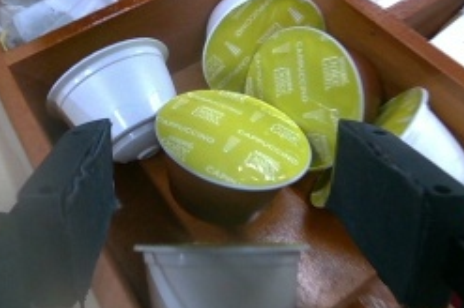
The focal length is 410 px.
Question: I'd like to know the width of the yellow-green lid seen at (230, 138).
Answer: Roughly 52 millimeters

